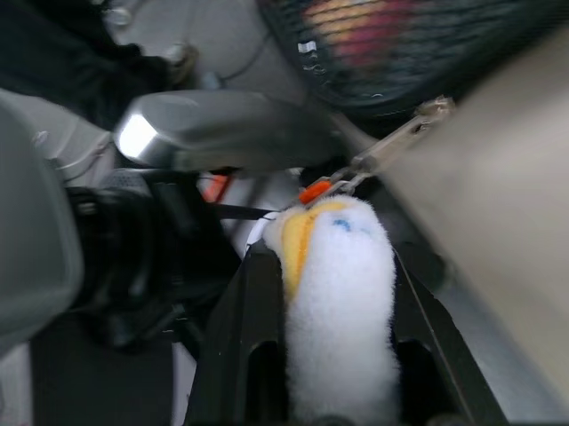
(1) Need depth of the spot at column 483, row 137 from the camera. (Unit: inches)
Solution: ~5.9 in
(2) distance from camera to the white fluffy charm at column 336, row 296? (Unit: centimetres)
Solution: ~6.3 cm
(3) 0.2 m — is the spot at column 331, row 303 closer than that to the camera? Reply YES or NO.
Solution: YES
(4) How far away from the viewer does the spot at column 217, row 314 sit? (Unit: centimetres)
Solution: ~6.7 cm
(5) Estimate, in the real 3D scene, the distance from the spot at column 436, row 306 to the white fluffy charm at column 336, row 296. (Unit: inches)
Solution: ~0.8 in
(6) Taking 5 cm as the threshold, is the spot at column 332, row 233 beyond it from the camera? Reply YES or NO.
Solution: YES
